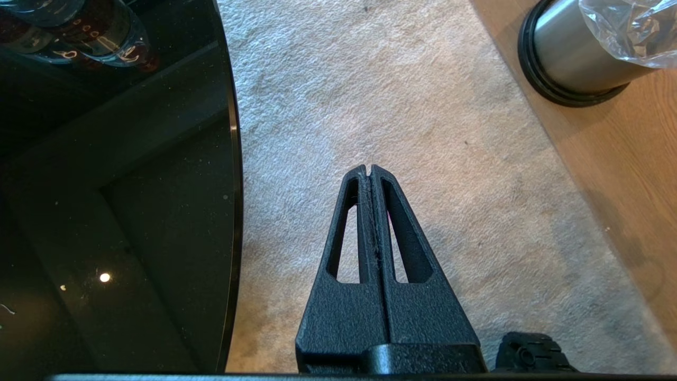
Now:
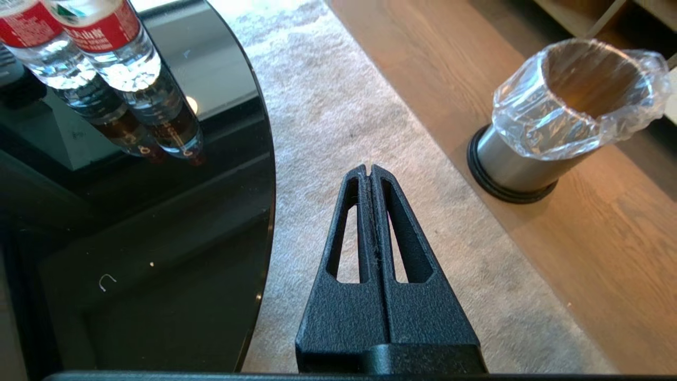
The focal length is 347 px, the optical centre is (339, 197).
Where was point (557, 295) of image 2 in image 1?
[596, 218]
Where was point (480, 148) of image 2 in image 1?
[539, 28]
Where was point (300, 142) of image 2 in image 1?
[297, 18]
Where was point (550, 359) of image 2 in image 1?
[573, 285]
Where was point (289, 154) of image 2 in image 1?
[283, 37]
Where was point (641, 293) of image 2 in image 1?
out of view
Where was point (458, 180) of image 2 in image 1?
[502, 74]
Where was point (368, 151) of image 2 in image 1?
[388, 32]
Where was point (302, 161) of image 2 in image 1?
[301, 47]
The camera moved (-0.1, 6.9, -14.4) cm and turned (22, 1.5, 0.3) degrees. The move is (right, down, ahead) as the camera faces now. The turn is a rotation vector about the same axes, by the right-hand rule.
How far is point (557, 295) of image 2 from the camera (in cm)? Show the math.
Same point in image 1: (596, 218)
Lens distortion: small
Without the rotation = (596, 218) rotated by (-22, -1.5, -0.3) degrees = (608, 359)
Shift in y = 359 - 295 = 64 px
Pixels from centre = 359 - 197 = 162 px
Depth = (focal length × move down - pixels from centre × move ahead) / shift = (347 × 6.9 - 162 × (-14.4)) / 64 = (2394.3 - (-2332.8)) / 64 = 4727.1 / 64 = 73.9 cm
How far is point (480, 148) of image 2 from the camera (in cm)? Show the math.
Same point in image 1: (539, 28)
Lens distortion: small
Without the rotation = (539, 28) rotated by (-22, -1.5, -0.3) degrees = (508, 173)
Shift in x = 508 - 480 = 28 px
Pixels from centre = 508 - 339 = 169 px
Depth = (focal length × move right - pixels from centre × move ahead) / shift = (347 × (-0.1) - 169 × (-14.4)) / 28 = (-34.7 - (-2433.6)) / 28 = 2398.9 / 28 = 85.7 cm
